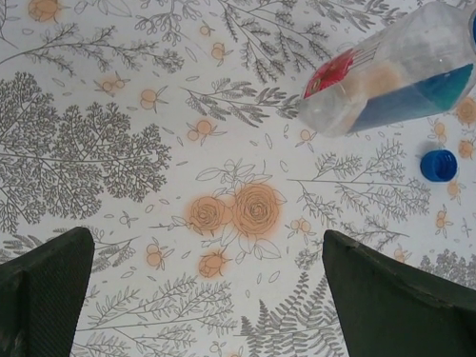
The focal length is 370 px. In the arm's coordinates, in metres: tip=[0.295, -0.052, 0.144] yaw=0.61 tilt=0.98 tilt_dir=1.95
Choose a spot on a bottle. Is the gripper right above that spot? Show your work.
Bottle: pixel (412, 69)
Where the gripper would land: (151, 227)
Gap right in the image ≈ 0.124 m
Gap up in the image ≈ 0.088 m
Image right, in the arm's axes = (cos(yaw), sin(yaw)) = (cos(0.61), sin(0.61)) = (0.820, 0.573)
Image up, in the arm's axes = (-sin(yaw), cos(yaw)) = (-0.573, 0.820)
Move = gap right × image right + gap up × image up = 0.124 × (0.820, 0.573) + 0.088 × (-0.573, 0.820) = (0.051, 0.143) m
Target = tip + move = (0.295, -0.052) + (0.051, 0.143) = (0.346, 0.091) m
Distance to move = √(0.051² + 0.143²) = 0.152 m
Lined up (within 0.02 m)? 0.152 ≥ 0.02, so no
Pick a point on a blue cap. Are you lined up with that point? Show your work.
Blue cap: pixel (438, 165)
Where the gripper would land: (151, 227)
Gap right in the image ≈ 0.271 m
Gap up in the image ≈ 0.056 m
Image right, in the arm's axes = (cos(yaw), sin(yaw)) = (cos(0.61), sin(0.61)) = (0.820, 0.573)
Image up, in the arm's axes = (-sin(yaw), cos(yaw)) = (-0.573, 0.820)
Move = gap right × image right + gap up × image up = 0.271 × (0.820, 0.573) + 0.056 × (-0.573, 0.820) = (0.190, 0.201) m
Target = tip + move = (0.295, -0.052) + (0.190, 0.201) = (0.485, 0.149) m
Distance to move = √(0.190² + 0.201²) = 0.277 m
Lined up (within 0.02 m)? 0.277 ≥ 0.02, so no
